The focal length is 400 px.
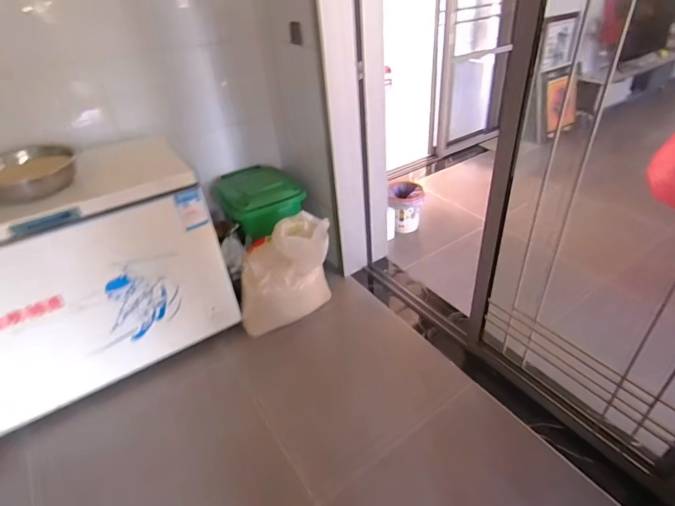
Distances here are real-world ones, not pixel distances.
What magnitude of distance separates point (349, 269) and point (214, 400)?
1.019 m

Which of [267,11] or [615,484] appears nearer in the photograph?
[615,484]

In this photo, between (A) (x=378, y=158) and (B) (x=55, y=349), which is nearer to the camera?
(B) (x=55, y=349)

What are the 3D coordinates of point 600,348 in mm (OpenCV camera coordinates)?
(909, 329, 1325)

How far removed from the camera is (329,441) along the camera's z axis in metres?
1.740

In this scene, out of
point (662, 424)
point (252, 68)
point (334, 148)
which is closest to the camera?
point (662, 424)

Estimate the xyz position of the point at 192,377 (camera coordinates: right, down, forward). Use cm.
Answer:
(-64.5, 56.1, 185.8)

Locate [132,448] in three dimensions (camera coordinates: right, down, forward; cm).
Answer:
(-78.6, 75.4, 161.1)

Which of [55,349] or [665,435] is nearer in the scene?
[665,435]

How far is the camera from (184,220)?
5.600 ft

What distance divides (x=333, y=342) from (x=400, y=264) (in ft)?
2.780

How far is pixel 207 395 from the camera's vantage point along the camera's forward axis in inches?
70.69

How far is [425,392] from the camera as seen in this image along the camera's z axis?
178.0cm

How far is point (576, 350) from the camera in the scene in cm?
141.6

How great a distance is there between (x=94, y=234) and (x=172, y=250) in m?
0.286

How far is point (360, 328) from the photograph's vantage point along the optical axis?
6.495 feet

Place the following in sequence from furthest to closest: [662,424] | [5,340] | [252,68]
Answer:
[252,68], [5,340], [662,424]

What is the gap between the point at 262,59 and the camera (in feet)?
7.048

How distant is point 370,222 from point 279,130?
0.768m

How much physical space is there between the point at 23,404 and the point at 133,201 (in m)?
0.939

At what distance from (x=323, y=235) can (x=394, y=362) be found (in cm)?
68.4

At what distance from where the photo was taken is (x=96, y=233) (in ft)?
5.135

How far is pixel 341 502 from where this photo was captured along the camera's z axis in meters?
1.608
